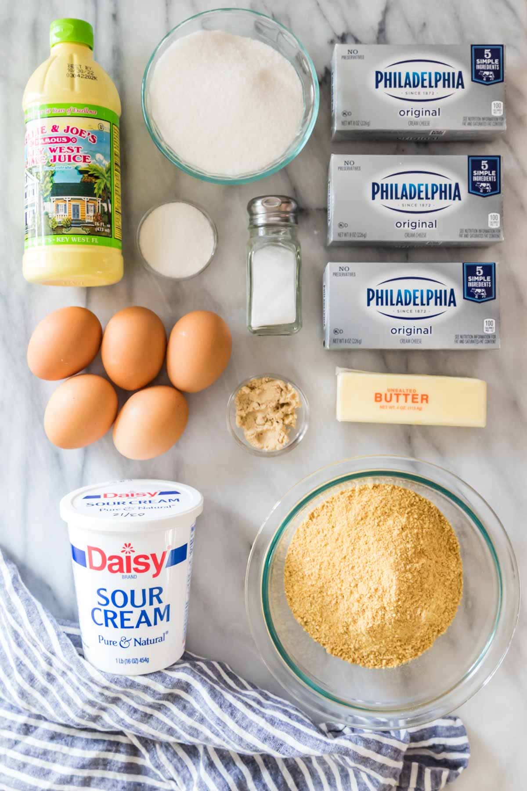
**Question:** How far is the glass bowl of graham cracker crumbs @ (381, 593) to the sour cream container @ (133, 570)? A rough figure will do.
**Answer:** 7 in

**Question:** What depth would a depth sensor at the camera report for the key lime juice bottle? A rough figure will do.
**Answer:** 22 in

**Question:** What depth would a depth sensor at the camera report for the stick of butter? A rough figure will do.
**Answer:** 23 in

